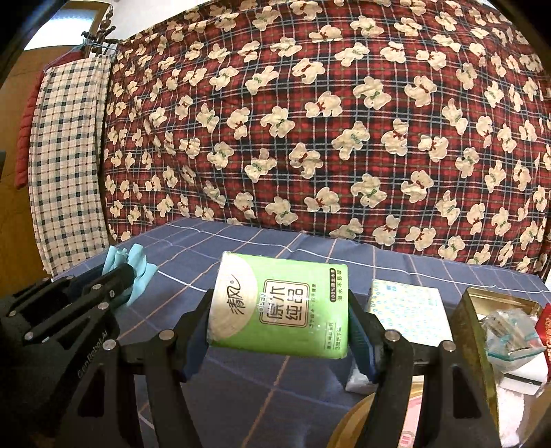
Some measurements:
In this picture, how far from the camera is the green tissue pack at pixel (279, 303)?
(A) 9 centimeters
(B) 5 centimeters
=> A
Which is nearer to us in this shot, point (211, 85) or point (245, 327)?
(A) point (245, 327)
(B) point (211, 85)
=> A
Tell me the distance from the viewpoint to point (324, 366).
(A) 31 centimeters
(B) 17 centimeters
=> B
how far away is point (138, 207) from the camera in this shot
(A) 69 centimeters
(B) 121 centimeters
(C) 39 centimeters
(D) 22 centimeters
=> A
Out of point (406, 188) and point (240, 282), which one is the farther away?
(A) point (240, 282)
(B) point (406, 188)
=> B
